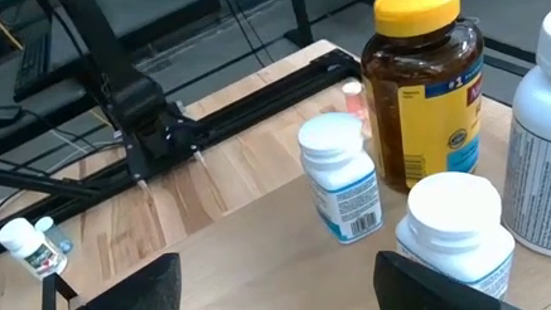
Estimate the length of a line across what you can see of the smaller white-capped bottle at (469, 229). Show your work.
True size ≈ 5.0 cm
Edge pixels: (408, 202), (513, 248)
Size in pixels = √((513 − 408)² + (248 − 202)²) = 115 px
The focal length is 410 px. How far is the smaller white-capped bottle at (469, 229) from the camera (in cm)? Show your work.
Distance = focal length × true size ÷ size in pixels = 410 × 5.0 ÷ 115 = 17.8 cm
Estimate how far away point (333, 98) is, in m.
0.696
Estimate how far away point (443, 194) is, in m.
0.191
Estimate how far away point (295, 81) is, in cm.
75.6
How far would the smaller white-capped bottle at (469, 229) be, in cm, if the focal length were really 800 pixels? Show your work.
Distance = focal length × true size ÷ size in pixels = 800 × 5.0 ÷ 115 = 34.8 cm
